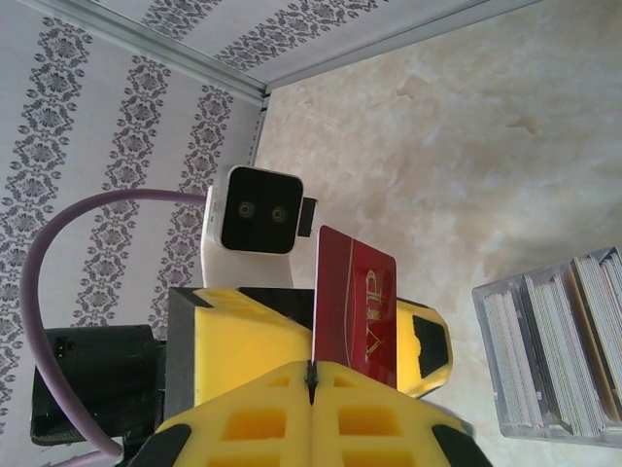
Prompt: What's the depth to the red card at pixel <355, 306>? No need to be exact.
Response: 11 centimetres

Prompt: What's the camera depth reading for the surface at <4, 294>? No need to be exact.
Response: 63 centimetres

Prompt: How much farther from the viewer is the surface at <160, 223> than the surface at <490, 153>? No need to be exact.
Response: 41 centimetres

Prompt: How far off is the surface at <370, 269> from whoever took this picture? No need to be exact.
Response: 13 centimetres

